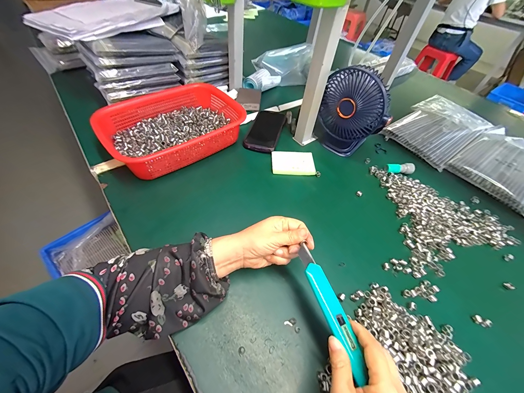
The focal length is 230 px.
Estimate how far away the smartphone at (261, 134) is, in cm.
58.0
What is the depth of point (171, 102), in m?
0.472
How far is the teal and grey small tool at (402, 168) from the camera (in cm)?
52.2
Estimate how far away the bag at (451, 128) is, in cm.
64.7
